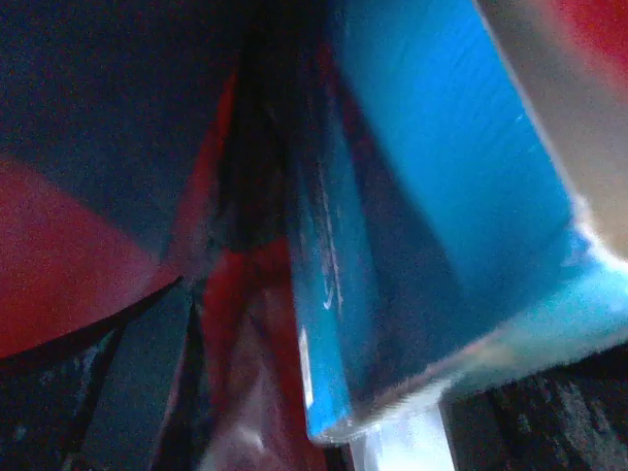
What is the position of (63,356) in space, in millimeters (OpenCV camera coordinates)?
(-50, 24, 81)

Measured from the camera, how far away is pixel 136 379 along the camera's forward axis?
10.6 centimetres

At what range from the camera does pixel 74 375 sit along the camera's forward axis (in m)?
0.080

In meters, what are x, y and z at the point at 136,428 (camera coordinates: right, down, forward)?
(-0.047, 0.051, 0.106)

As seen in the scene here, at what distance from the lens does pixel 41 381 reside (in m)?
0.071

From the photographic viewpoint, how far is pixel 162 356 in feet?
0.405

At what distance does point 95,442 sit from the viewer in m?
0.087

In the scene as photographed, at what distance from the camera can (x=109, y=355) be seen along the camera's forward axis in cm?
9.3

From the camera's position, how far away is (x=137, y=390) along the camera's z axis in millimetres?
107

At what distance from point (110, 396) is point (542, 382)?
9.0 cm

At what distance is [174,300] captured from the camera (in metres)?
0.135

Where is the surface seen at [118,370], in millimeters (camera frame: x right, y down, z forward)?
(-47, 32, 97)

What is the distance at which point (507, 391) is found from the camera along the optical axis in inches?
3.08

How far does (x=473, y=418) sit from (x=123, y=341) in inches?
3.45
